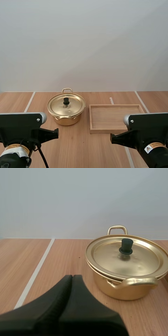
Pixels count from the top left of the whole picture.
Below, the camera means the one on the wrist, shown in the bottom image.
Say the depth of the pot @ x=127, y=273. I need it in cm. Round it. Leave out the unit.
23
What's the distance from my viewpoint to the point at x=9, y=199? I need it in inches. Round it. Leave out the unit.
18
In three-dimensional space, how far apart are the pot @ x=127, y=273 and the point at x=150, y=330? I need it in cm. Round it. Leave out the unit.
10
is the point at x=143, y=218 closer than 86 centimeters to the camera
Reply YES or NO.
YES
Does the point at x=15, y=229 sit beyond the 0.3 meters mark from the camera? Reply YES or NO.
YES
